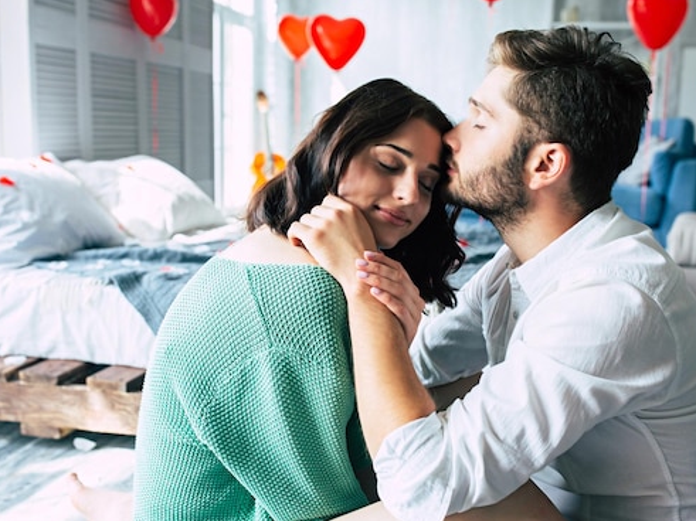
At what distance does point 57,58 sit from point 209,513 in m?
2.78

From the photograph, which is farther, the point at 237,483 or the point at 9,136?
the point at 9,136

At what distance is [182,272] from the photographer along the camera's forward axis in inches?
96.1

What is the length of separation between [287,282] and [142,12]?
3235 millimetres

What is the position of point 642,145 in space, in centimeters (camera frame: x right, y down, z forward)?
(212, -83, 596)

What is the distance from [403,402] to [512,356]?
0.50ft

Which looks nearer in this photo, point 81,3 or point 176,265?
point 176,265

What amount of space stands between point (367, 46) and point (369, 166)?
6.27 m

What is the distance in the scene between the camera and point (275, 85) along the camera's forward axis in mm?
6998

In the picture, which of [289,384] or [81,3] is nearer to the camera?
[289,384]

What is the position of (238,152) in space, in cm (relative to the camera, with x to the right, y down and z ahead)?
(-82, -81, 625)

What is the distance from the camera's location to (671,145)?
5.65 metres

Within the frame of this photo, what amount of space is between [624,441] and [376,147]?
55cm

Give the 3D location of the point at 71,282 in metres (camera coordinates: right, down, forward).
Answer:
(-0.78, 0.06, 2.34)

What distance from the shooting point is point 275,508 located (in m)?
1.16

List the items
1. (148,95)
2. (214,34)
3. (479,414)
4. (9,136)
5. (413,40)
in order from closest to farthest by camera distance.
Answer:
(479,414)
(9,136)
(148,95)
(214,34)
(413,40)

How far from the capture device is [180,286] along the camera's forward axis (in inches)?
90.2

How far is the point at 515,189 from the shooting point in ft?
4.07

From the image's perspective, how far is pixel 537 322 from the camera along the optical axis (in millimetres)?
1036

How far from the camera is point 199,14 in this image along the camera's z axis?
4.76m

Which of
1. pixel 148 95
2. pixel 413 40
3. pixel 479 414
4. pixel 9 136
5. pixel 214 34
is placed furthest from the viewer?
pixel 413 40

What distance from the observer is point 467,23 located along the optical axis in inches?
280

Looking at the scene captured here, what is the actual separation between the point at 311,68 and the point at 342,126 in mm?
6282
